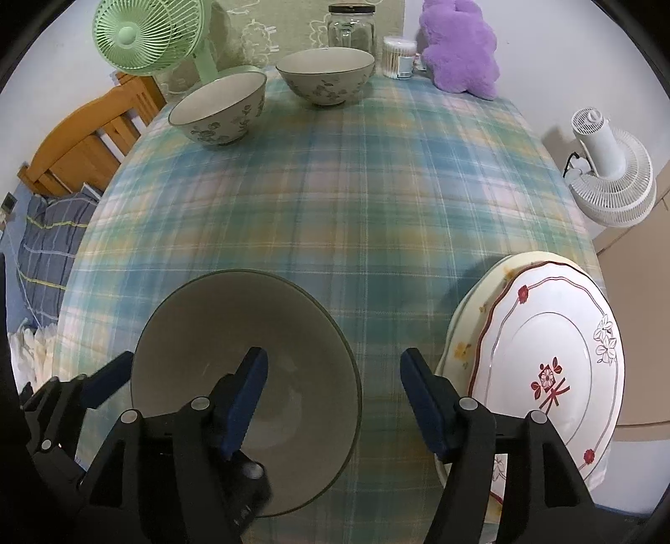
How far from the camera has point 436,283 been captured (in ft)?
0.62

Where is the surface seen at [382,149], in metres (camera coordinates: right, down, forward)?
(0.054, -0.148, 0.248)

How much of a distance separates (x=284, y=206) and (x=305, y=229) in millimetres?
34

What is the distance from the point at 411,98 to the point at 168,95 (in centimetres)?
56.7

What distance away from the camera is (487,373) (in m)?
0.12

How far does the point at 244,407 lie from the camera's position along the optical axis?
81 millimetres

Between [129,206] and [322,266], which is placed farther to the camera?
[129,206]

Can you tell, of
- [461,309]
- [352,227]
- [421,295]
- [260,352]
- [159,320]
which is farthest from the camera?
[352,227]

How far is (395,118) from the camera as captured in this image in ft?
0.89

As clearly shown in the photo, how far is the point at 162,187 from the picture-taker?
0.26m

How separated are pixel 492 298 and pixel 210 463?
0.534ft

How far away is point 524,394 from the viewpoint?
130 mm

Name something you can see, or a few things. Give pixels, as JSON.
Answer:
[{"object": "cotton swab tub", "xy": [398, 57]}, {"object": "white fan", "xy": [606, 167]}, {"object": "green fan", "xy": [142, 37]}, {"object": "glass jar", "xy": [350, 25]}, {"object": "purple plush toy", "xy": [460, 45]}]

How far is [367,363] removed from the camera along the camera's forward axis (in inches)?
6.82

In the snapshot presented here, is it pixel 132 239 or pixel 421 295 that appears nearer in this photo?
pixel 421 295

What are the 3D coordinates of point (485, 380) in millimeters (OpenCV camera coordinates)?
(83, 51, 116)

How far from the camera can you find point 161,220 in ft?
0.77

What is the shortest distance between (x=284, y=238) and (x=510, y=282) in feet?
0.57
